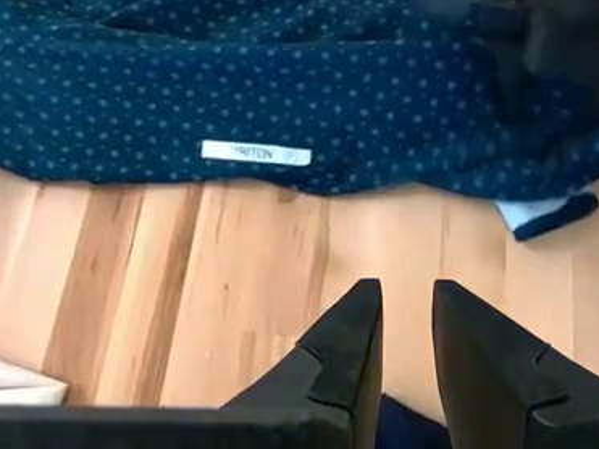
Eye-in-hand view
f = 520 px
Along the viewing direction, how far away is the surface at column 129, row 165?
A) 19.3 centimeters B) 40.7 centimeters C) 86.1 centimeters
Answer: B
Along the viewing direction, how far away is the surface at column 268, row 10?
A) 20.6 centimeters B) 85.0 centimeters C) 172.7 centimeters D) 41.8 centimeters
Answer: D
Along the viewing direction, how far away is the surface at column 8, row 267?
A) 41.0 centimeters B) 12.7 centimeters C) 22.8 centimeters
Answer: A
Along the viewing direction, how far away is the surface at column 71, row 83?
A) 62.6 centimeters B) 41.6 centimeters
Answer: B
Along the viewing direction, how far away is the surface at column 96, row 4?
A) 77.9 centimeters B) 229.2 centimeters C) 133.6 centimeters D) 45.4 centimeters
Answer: D
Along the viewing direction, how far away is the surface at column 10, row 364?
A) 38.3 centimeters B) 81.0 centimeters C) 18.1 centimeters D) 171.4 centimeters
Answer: A
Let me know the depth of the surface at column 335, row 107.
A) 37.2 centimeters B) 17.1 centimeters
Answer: A
